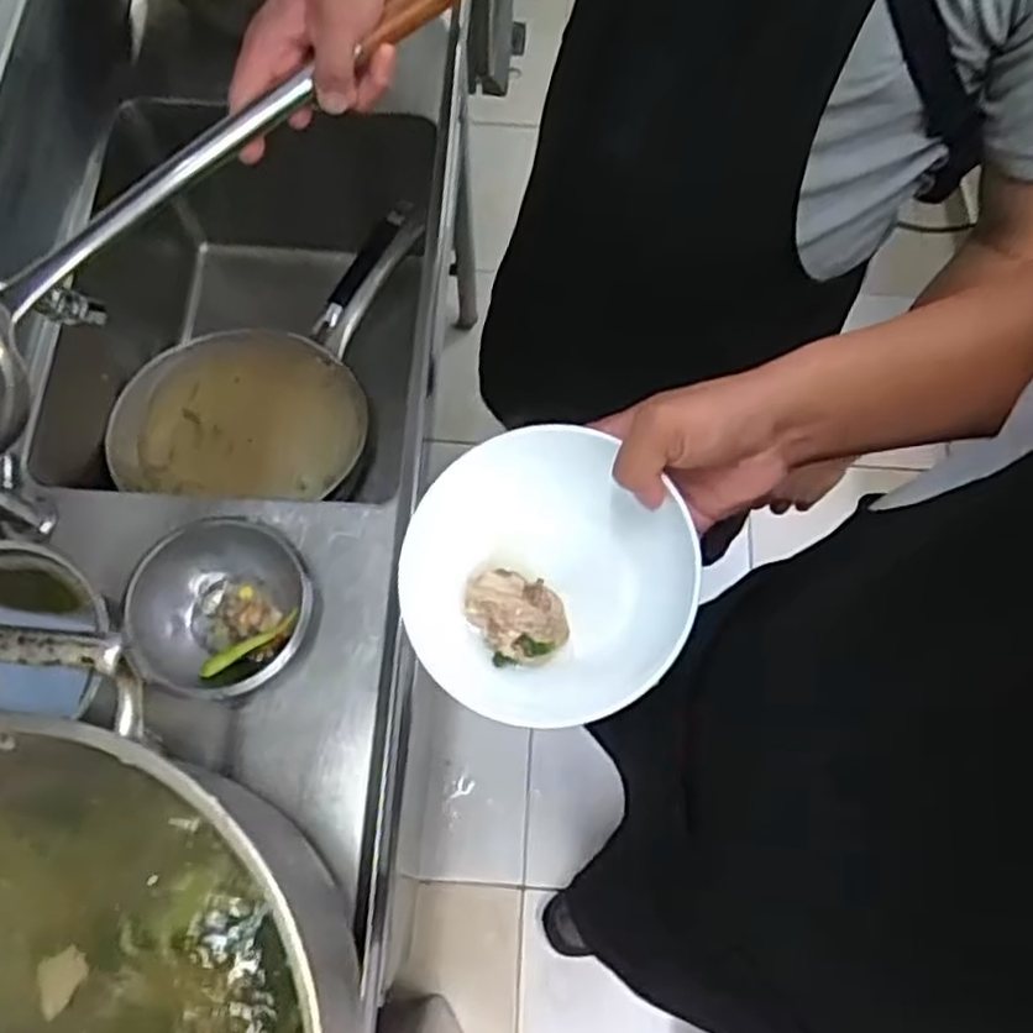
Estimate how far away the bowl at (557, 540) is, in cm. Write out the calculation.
Edges: (397, 571), (702, 571)
True span ≈ 17.9 cm
Span in the image = 702 - 397 = 305 px
Focal length ≈ 860 px
Distance from the camera = focal length × true span / span in the image = 860 × 17.9 / 305 = 50.5 cm
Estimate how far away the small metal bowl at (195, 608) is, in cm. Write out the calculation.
Edges: (123, 608), (314, 608)
True span ≈ 16.3 cm
Span in the image = 314 - 123 = 191 px
Distance from the camera = focal length × true span / span in the image = 860 × 16.3 / 191 = 73.4 cm
